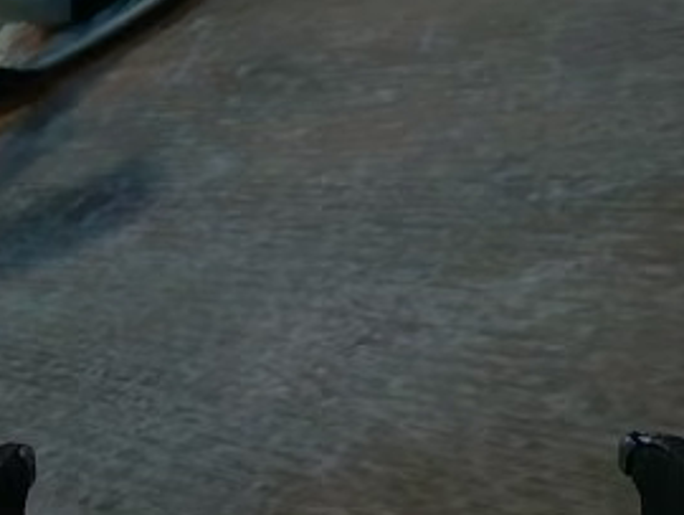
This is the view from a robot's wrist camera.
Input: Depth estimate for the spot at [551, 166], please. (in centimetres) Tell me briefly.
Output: Along the camera's viewing axis, the spot at [551, 166] is 20cm out.
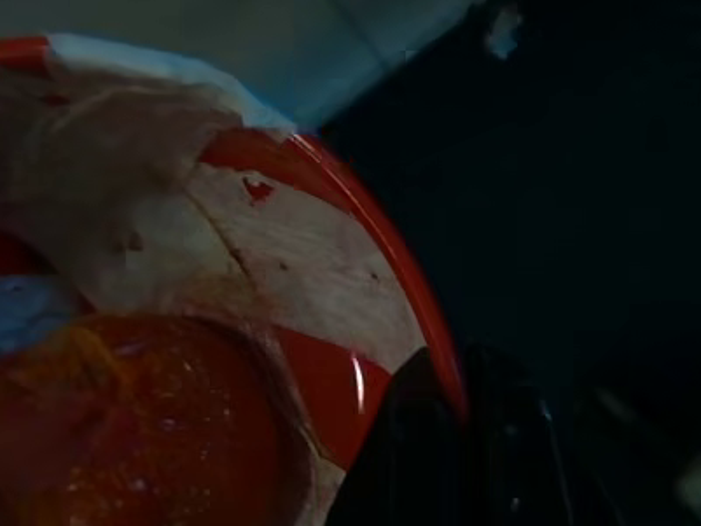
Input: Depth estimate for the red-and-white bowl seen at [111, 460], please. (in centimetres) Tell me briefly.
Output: Along the camera's viewing axis, the red-and-white bowl seen at [111, 460] is 12cm out.
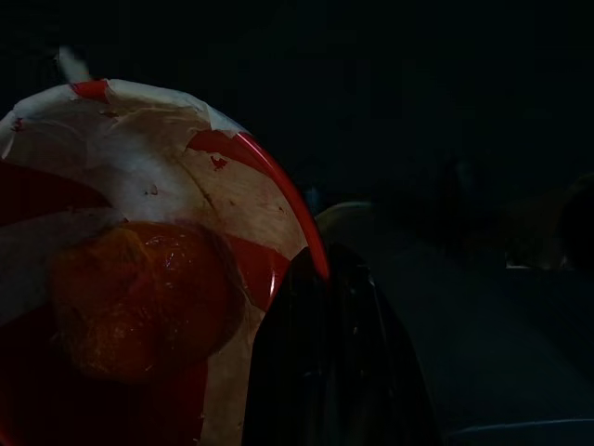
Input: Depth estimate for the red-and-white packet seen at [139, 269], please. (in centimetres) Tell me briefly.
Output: Along the camera's viewing axis, the red-and-white packet seen at [139, 269] is 13cm out.
